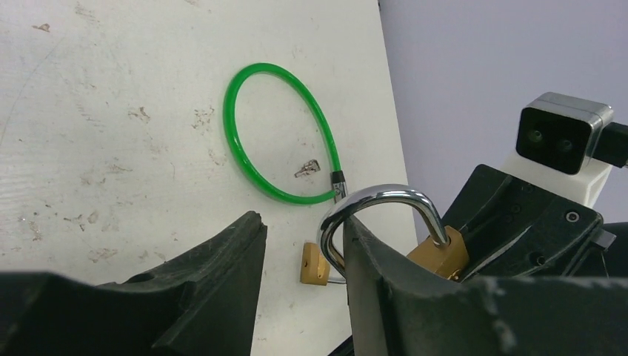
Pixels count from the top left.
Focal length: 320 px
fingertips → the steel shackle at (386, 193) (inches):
1.6
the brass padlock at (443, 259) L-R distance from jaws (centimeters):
right: 7.1
